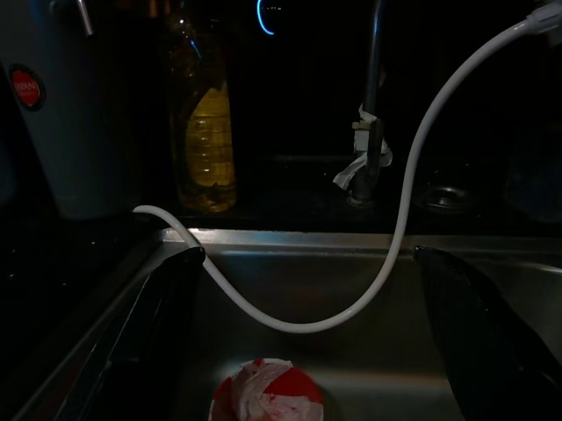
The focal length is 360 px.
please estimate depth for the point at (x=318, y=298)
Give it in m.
0.43 m
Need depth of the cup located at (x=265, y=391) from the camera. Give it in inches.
17 in
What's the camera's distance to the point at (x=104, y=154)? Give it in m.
0.40 m
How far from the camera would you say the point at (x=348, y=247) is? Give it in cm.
41 cm
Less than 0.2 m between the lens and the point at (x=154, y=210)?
no
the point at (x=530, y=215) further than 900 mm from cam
no
